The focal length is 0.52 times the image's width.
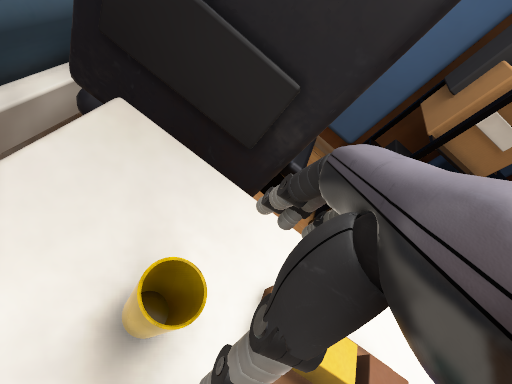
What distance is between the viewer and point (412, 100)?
72.10 inches

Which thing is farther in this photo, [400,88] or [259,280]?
[400,88]

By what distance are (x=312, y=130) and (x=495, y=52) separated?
47.65 inches

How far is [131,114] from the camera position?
0.401m

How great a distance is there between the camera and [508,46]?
3.563 ft

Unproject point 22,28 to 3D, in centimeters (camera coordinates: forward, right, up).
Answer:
(62.9, -53.5, 37.4)

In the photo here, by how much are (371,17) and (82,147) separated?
1.267 feet

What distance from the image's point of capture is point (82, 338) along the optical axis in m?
0.244

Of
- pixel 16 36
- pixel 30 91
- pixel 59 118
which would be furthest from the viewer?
pixel 59 118

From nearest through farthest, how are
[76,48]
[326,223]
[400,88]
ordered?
1. [326,223]
2. [76,48]
3. [400,88]

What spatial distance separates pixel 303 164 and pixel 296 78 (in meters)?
0.371

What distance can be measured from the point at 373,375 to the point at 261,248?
19.8cm

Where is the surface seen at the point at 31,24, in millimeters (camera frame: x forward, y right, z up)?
(643, -525, 392)

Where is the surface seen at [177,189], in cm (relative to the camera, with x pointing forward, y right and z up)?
(37.7, -10.8, 0.3)

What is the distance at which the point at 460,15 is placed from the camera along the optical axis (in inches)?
54.17

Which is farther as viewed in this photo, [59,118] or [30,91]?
[59,118]

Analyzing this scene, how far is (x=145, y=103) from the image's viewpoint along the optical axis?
1.756 ft

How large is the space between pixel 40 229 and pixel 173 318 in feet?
0.514

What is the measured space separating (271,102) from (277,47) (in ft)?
0.249

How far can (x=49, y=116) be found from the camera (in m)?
0.780

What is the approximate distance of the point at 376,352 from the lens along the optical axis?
0.419 metres

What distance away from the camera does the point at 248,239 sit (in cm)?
39.9

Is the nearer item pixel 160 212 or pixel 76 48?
pixel 160 212
